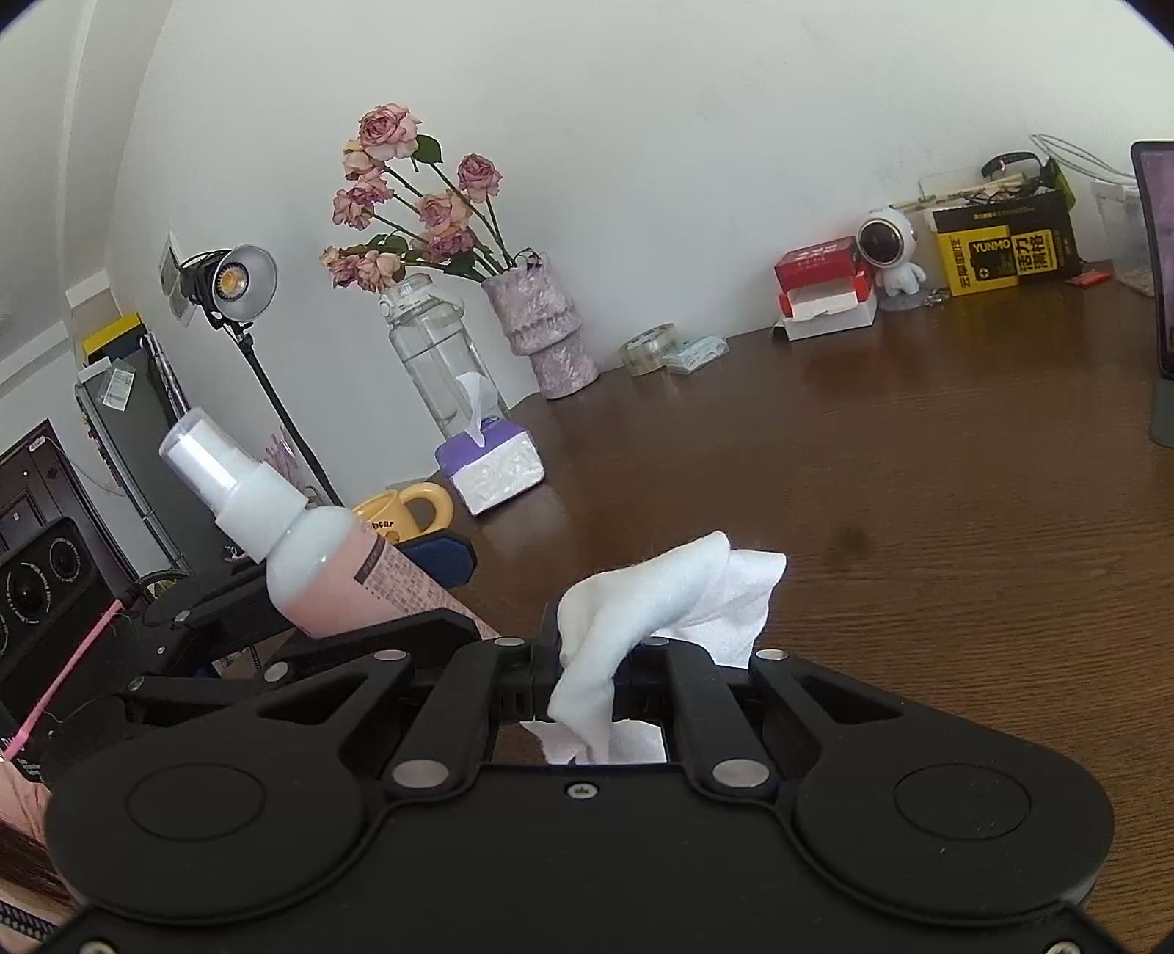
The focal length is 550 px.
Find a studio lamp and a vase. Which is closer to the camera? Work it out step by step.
Studio lamp: at (234, 286), depth ≈ 102.9 cm
Vase: at (540, 319), depth ≈ 84.0 cm
Comparison: 84.0 < 102.9
Closer to the camera: vase
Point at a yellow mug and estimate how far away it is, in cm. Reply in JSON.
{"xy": [385, 511], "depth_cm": 53.5}
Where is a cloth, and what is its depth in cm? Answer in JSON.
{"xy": [706, 594], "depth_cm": 11.4}
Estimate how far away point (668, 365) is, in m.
0.756
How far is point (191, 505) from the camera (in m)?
2.295
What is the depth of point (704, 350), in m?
0.720
